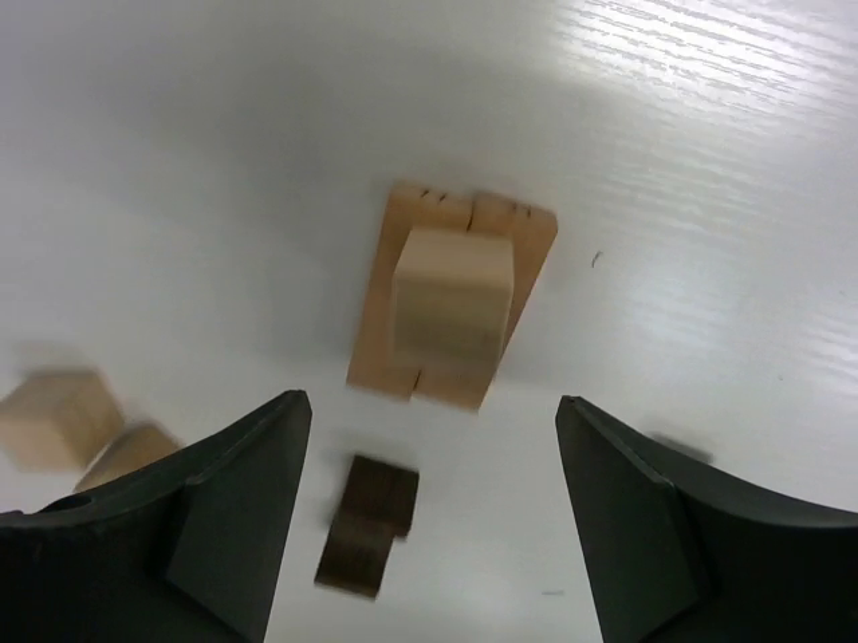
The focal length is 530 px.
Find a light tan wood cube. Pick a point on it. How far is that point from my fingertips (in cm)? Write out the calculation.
Where the fingertips would meet: pixel (428, 404), depth ≈ 14.9 cm
Light tan wood cube: pixel (60, 415), depth ≈ 20.0 cm
Forward = object depth - fingertip depth = 20.0 - 14.9 = 5.1 cm
Right of the fingertips ≈ -14.2 cm
Down from the fingertips ≈ 1.2 cm
Total distance = √(forward² + right² + down²) = √(5.1² + (-14.2)² + 1.2²) = 15.1 cm
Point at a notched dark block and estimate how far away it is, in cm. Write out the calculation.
Pixel: (380, 494)
Edge pixels: (346, 486), (413, 506)
Apparent size = √((413 - 346)² + (506 - 486)²) = 70 px
Physical size ≈ 2.9 cm
Distance from the camera = focal length × physical size / apparent size = 530 × 2.9 / 70 = 22.0 cm
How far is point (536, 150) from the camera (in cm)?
15.2
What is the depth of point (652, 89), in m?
0.140
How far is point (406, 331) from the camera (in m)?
0.138
